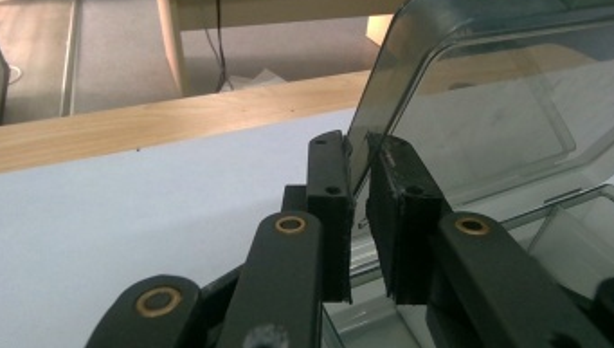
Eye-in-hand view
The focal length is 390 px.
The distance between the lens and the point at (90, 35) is 2.230 m.
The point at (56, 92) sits 1.737 m from the camera.
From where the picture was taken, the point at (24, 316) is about 0.196 m away.
